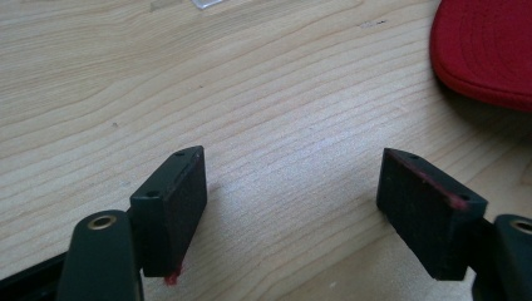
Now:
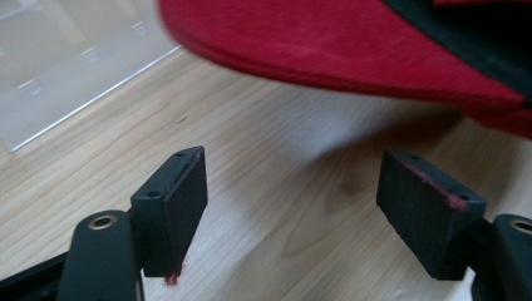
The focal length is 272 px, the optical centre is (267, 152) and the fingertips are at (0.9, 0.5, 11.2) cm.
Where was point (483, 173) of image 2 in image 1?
out of view
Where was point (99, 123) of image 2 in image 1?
[288, 3]
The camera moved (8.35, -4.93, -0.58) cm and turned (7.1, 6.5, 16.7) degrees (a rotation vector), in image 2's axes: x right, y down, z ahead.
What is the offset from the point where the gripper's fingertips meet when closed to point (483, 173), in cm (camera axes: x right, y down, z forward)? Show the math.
In image 1: out of view, so can't triangulate
Estimated depth ≈ 14.3 cm
Right of the camera ≈ 11.5 cm
Down from the camera ≈ 1.2 cm
From the fingertips = (right, down, depth) − fingertips = (11.5, 1.2, 14.3) − (0.9, 0.5, 11.2) = (10.6, 0.7, 3.1) cm
Would closing now pinch that exact spot? no
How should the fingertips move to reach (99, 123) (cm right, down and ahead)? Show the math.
In image 1: (288, 3)
Lens distortion: small
Corrected for the turn = (288, 3) rotated by (-7.1, -6.5, -16.7) degrees = (220, 48)
Shift in x = 220 − 99 = 121 px
Pixels from centre = 220 − 267 = -47 px
Depth = (focal length × move right − pixels from centre × move ahead) ÷ shift = (272 × 8.35 − (-47) × (-0.58)) ÷ 121 = (2271.2 − 27.26) ÷ 121 = 2243.94 ÷ 121 = 18.5 cm
Right of the camera = (x − centre x) × depth ÷ focal length = (99 − 267) × 18.5 ÷ 272 = -11.4 cm
Down from the camera = (y − centre y) × depth ÷ focal length = (123 − 152) × 18.5 ÷ 272 = -2.0 cm
From the fingertips = (right, down, depth) − fingertips = (-11.4, -2.0, 18.5) − (0.9, 0.5, 11.2) = (-12.3, -2.5, 7.3) cm
Would closing now pinch that exact spot? no
